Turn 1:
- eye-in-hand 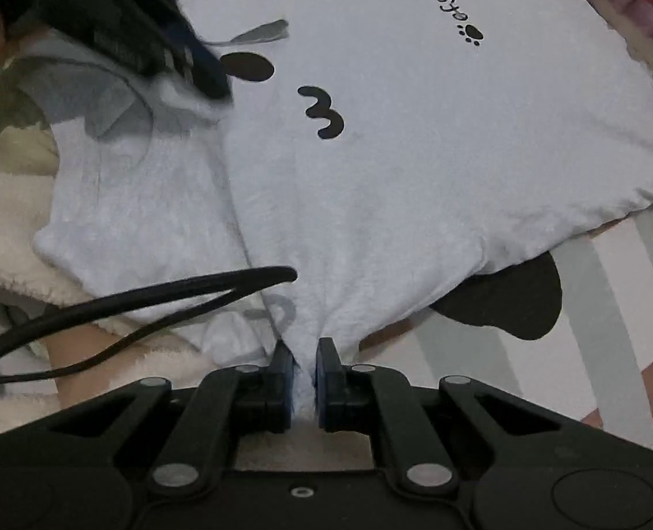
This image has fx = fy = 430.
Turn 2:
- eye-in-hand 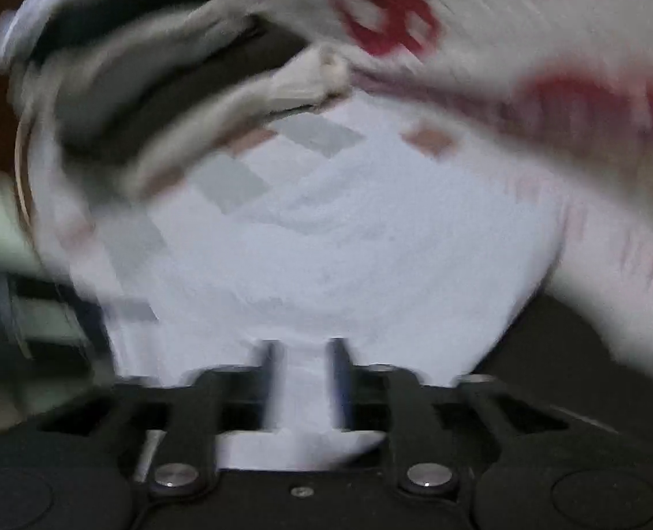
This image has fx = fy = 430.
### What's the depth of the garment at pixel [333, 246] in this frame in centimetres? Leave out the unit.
34.6

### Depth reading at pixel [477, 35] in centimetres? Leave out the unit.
42.9

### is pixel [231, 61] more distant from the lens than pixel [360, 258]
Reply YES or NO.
YES

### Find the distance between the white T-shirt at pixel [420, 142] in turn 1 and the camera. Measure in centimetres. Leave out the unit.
35.1

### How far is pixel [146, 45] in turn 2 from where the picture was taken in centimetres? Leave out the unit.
43.2

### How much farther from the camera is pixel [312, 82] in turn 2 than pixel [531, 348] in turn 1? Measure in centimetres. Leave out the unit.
24.9

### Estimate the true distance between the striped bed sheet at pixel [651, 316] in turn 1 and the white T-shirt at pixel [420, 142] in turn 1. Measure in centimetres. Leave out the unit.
28.7

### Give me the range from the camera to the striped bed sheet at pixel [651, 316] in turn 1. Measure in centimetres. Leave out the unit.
33.3

